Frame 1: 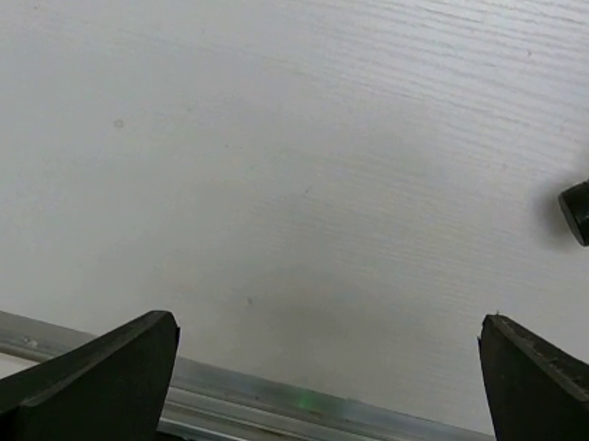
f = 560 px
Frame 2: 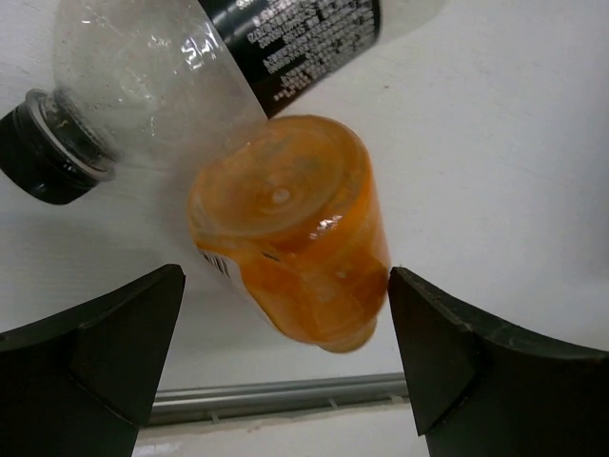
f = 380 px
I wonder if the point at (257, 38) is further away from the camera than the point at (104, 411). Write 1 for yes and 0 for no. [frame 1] 1
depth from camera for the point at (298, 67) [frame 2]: Approx. 99 millimetres.
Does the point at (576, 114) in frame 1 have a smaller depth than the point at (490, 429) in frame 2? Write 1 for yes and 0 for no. 0
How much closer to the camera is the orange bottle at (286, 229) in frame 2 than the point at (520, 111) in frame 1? 175 millimetres.
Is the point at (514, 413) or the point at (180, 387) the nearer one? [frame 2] The point at (514, 413).
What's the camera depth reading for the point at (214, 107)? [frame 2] Approx. 101 millimetres.
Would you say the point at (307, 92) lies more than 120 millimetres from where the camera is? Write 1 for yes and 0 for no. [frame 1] 1
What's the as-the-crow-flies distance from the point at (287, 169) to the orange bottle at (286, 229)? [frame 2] Approx. 27 millimetres.
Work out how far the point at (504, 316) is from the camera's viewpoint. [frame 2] Approx. 300 millimetres.
